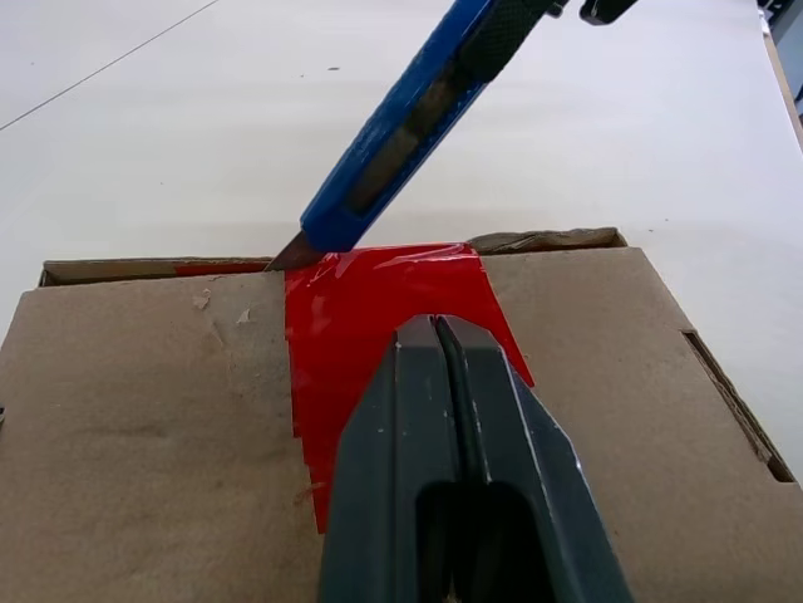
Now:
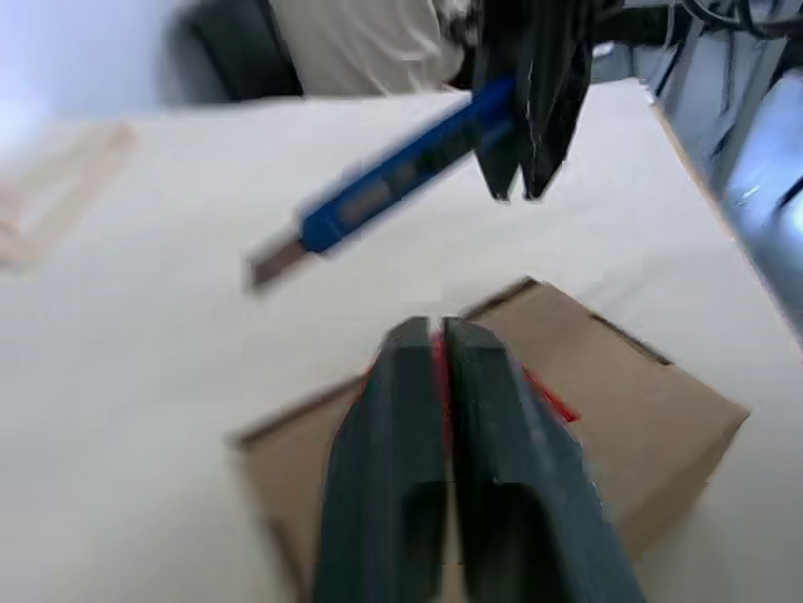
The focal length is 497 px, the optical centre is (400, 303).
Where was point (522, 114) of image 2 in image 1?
moved
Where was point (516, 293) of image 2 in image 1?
moved
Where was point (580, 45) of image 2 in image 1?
moved
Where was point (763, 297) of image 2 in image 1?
out of view
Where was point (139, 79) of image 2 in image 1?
out of view
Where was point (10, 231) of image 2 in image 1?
out of view
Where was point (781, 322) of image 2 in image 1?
out of view
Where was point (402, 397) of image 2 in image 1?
on the gripper
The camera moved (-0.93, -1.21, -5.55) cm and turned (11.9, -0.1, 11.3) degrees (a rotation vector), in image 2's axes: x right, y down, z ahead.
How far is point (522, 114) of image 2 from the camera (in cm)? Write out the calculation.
Match in image 1: it moved, so can't triangulate
Estimated depth: about 14.7 cm
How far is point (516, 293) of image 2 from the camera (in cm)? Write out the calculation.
Match in image 1: it moved, so can't triangulate
Estimated depth: about 23.2 cm
